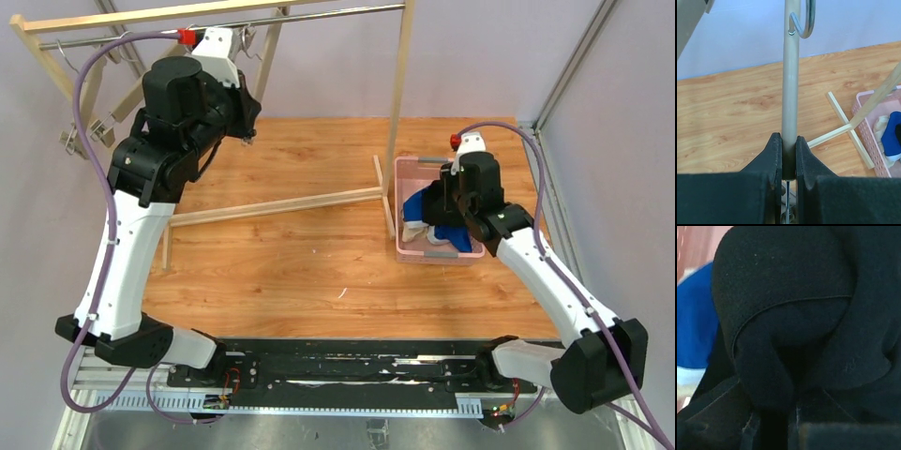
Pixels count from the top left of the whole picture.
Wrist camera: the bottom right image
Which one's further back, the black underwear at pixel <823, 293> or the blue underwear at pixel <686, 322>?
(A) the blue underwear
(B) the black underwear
(A) the blue underwear
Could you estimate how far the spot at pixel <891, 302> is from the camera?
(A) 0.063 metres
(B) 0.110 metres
(B) 0.110 metres
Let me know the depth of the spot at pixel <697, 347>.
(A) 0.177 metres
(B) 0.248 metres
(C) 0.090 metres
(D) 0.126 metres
(B) 0.248 metres
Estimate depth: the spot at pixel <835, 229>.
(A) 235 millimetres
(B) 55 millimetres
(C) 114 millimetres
(C) 114 millimetres
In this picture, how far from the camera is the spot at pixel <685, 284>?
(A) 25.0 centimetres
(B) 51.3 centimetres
(A) 25.0 centimetres
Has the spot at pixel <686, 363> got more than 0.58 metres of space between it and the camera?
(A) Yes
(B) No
(B) No
